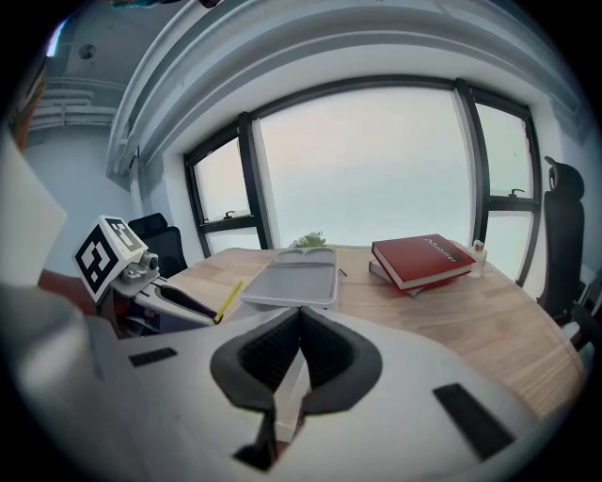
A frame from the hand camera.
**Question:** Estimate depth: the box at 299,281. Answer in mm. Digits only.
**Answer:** 302

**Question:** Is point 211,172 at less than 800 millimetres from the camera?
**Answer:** no

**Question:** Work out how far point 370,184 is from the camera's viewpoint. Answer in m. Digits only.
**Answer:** 0.831

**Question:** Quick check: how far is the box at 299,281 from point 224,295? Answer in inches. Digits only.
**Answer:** 11.3

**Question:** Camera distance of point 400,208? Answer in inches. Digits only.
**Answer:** 31.9

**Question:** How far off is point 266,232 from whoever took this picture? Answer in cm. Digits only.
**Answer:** 111.0

